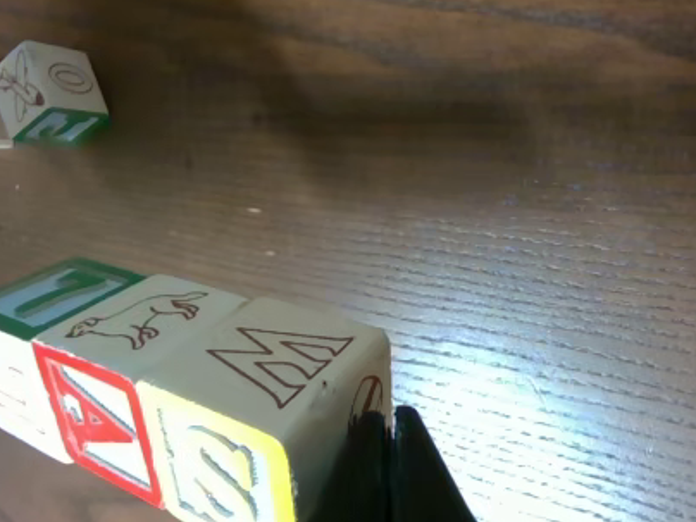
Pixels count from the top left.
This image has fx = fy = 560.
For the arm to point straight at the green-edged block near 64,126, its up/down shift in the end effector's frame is 2.1 centimeters up.
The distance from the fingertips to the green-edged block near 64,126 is 21.3 centimeters.
